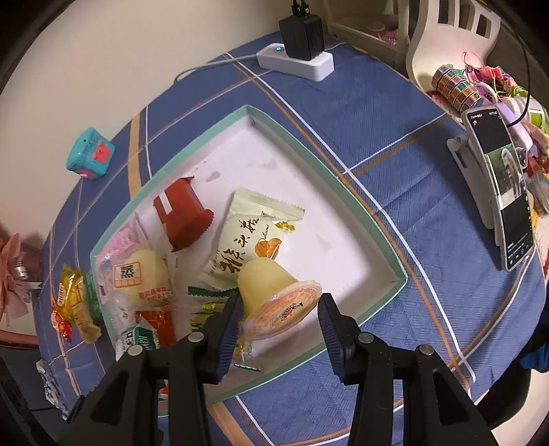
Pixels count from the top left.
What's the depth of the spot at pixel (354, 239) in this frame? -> Estimated at 168 mm.
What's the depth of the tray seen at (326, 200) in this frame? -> Estimated at 180 mm.
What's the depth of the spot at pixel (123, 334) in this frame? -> Estimated at 130 mm.
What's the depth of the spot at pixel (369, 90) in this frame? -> Estimated at 204 mm.
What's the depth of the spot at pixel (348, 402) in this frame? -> Estimated at 137 mm.
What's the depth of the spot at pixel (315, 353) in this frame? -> Estimated at 130 mm.
